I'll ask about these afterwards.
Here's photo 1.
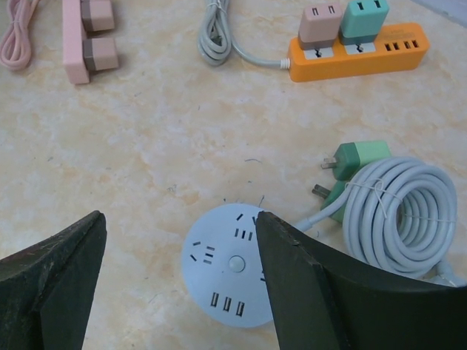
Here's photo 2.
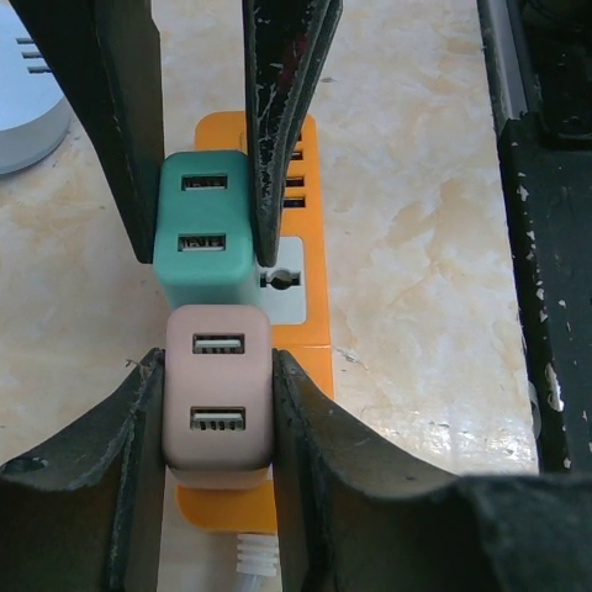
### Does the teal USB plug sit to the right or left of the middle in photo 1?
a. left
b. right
b

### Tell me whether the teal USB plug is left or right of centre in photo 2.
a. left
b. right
a

